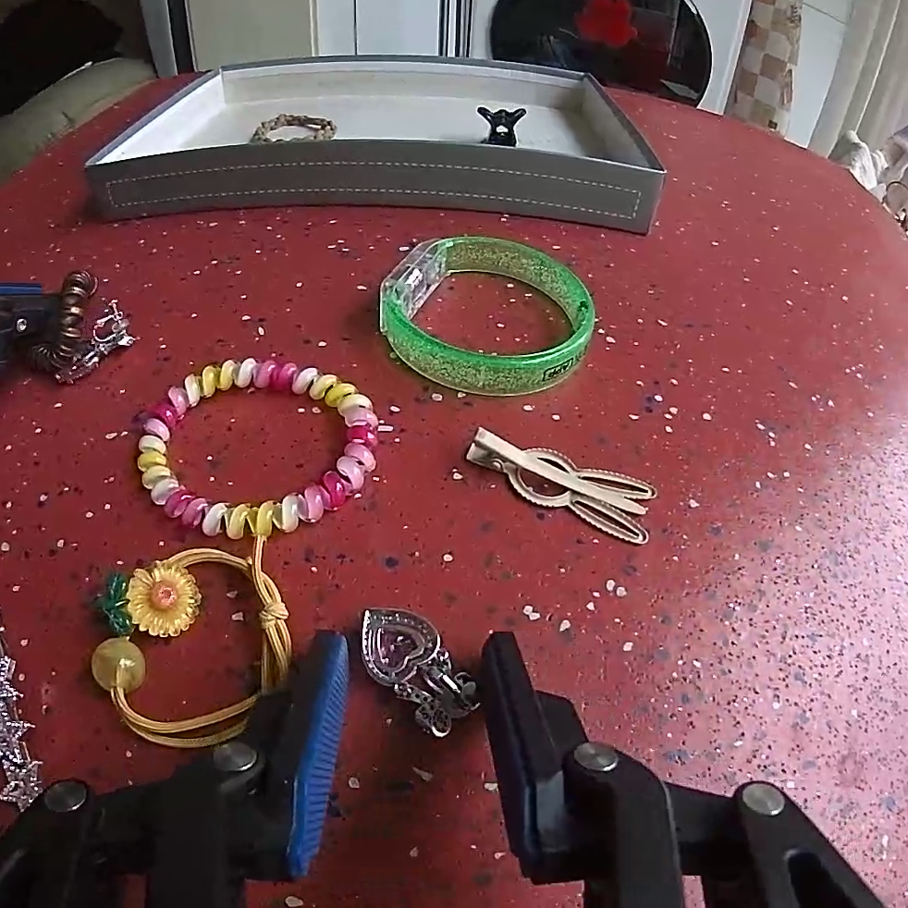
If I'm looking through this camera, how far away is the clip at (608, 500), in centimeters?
approximately 15.3 centimeters
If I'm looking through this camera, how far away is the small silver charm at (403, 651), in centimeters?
approximately 12.7 centimeters
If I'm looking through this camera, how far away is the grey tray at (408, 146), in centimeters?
approximately 21.5 centimeters
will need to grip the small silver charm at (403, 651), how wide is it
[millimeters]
approximately 16 millimeters
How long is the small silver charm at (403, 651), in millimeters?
approximately 33 millimeters
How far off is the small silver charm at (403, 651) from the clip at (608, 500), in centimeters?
approximately 7.2 centimeters
